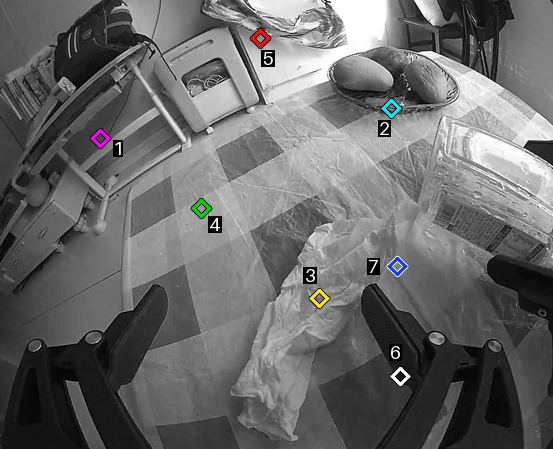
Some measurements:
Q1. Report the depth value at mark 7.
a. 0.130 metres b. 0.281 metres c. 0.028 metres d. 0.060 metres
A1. a. 0.130 metres

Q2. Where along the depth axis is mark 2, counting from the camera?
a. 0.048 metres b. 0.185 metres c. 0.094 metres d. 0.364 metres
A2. b. 0.185 metres

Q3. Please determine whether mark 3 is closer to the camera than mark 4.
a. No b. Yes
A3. b. Yes

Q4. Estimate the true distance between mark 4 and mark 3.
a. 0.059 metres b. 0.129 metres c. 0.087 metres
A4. b. 0.129 metres

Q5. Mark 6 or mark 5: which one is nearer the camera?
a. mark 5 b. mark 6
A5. b. mark 6

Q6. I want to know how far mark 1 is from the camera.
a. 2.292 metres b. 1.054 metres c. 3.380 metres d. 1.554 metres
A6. b. 1.054 metres

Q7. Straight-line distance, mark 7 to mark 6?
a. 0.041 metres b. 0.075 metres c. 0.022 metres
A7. b. 0.075 metres

